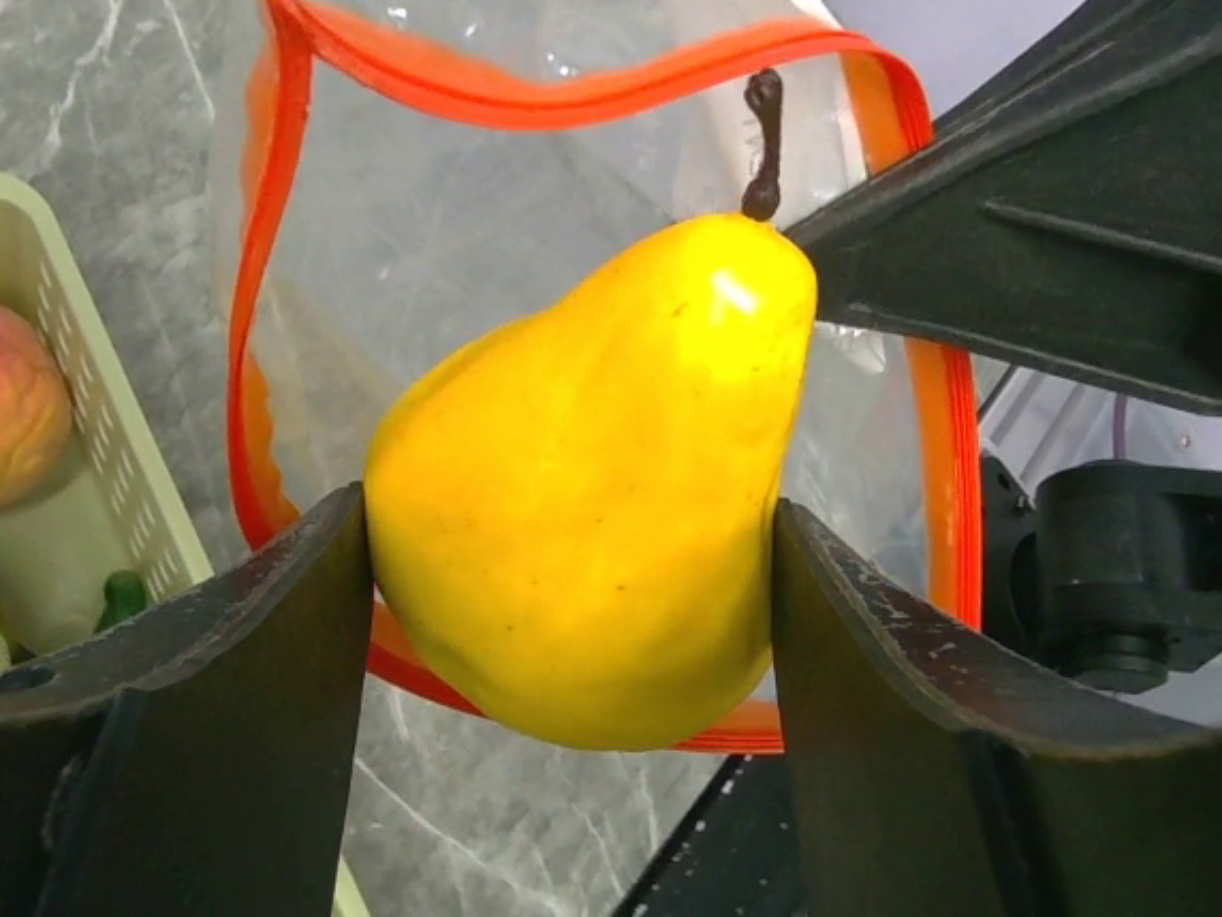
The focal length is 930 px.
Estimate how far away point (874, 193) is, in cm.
14.5
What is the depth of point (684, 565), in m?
0.12
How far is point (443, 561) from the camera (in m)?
0.13
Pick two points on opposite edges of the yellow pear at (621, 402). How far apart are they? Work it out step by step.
Real span ≈ 5.5 cm
Edge pixels: (424, 377), (793, 425)
Span in the image = √((793 - 424)² + (425 - 377)²) = 372 px
